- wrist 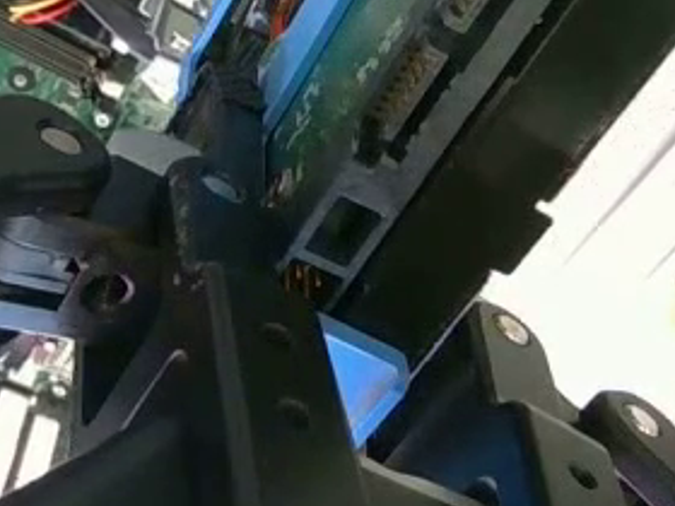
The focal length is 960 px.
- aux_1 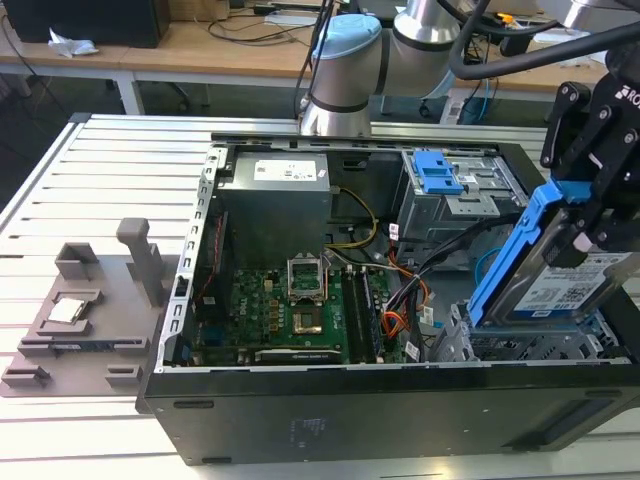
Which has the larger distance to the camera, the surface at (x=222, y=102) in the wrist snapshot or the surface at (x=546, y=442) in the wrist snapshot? the surface at (x=222, y=102) in the wrist snapshot
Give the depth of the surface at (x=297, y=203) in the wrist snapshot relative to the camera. about 12.2 centimetres
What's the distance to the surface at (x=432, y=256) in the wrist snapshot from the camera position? about 12.0 centimetres
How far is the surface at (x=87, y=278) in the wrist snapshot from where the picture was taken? about 11.1 centimetres
